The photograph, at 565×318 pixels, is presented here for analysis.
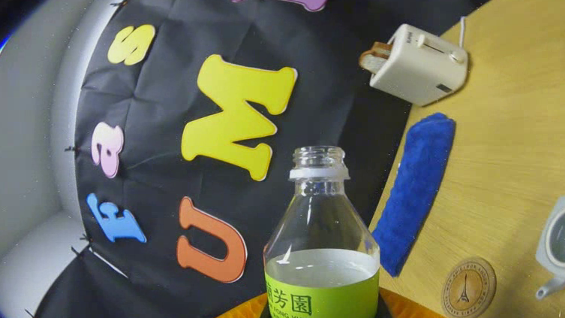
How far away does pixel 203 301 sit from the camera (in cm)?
66.0

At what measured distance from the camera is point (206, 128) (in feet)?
1.986

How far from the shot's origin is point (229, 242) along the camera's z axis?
0.627 metres

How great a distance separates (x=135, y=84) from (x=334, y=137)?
66.4 centimetres

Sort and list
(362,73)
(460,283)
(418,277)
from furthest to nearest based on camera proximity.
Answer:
(362,73) > (418,277) > (460,283)

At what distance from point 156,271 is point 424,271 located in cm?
86.7

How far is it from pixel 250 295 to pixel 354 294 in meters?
0.702

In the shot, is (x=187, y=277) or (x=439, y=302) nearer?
(x=439, y=302)

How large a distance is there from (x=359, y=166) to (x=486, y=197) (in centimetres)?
33.8

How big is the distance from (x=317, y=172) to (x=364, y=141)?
482 millimetres

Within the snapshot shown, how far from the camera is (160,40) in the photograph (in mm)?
602

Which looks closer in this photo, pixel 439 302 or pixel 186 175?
pixel 439 302

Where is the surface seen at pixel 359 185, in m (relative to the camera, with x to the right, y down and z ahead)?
(0.189, 0.071, 0.556)

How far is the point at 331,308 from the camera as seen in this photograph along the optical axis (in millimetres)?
78

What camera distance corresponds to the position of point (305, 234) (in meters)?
0.094

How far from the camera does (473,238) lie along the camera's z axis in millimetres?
213

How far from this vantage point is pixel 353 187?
55.7 centimetres

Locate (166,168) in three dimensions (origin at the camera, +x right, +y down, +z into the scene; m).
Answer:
(-0.345, 0.021, 0.645)

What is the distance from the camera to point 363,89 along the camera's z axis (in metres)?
0.539

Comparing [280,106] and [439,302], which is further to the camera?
[280,106]

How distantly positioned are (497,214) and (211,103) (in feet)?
2.128

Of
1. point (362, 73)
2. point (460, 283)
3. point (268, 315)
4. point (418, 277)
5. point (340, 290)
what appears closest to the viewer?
point (340, 290)

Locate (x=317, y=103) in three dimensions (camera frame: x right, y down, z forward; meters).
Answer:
(0.080, -0.152, 0.550)
